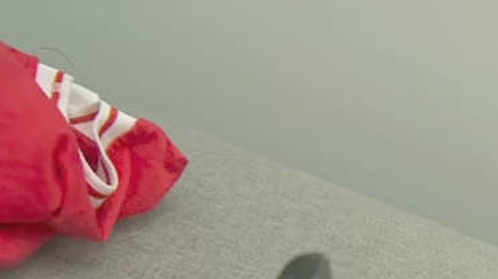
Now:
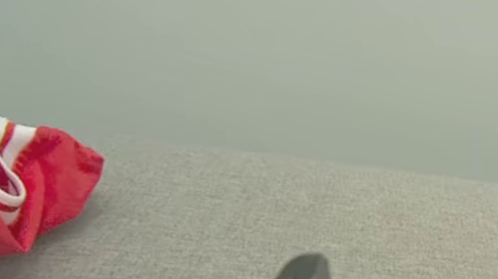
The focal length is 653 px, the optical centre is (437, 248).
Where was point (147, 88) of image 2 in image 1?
[210, 80]
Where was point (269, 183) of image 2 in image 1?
[326, 214]
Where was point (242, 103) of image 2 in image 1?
[296, 116]
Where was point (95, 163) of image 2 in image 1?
[179, 164]
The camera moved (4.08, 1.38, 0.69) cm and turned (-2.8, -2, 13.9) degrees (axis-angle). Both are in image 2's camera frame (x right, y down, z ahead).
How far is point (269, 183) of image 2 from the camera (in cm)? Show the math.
In image 1: (326, 214)
Lens distortion: small
Corrected for the turn = (326, 214) rotated by (2.8, 2, -13.9) degrees = (340, 207)
Disparity in x = 340 − 269 = 71 px
Pixels from centre = 340 − 437 = -97 px
Depth = (focal length × move right − pixels from centre × move ahead) / disparity = (653 × 4.08 − (-97) × 0.69) / 71 = (2664.24 − (-66.93)) / 71 = 2731.17 / 71 = 38.5 cm
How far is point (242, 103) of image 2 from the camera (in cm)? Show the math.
In image 1: (296, 116)
Lens distortion: small
Corrected for the turn = (296, 116) rotated by (2.8, 2, -13.9) degrees = (287, 119)
Disparity in x = 287 − 242 = 45 px
Pixels from centre = 287 − 437 = -150 px
Depth = (focal length × move right − pixels from centre × move ahead) / disparity = (653 × 4.08 − (-150) × 0.69) / 45 = (2664.24 − (-103.5)) / 45 = 2767.74 / 45 = 61.5 cm
